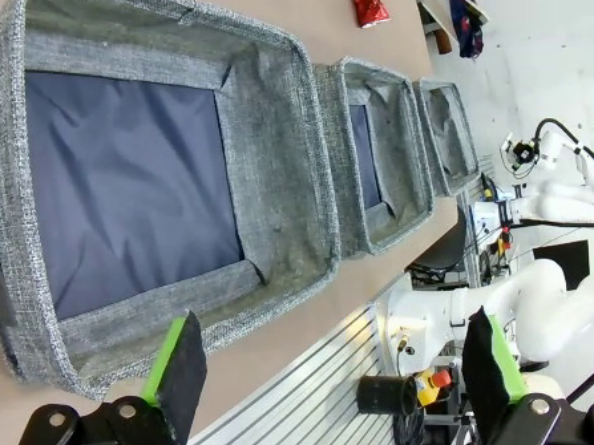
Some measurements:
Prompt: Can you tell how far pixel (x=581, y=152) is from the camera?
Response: Along the camera's viewing axis, pixel (x=581, y=152) is 1778 millimeters out.

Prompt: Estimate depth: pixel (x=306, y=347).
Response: The photo places pixel (x=306, y=347) at a depth of 521 millimeters.

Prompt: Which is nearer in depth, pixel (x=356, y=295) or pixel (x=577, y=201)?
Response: Between pixel (x=577, y=201) and pixel (x=356, y=295), the nearer to the camera turns out to be pixel (x=356, y=295).

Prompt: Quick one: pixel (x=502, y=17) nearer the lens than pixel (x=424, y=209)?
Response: No.

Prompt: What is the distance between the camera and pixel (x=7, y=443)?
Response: The range from the camera to pixel (x=7, y=443) is 234 millimeters.

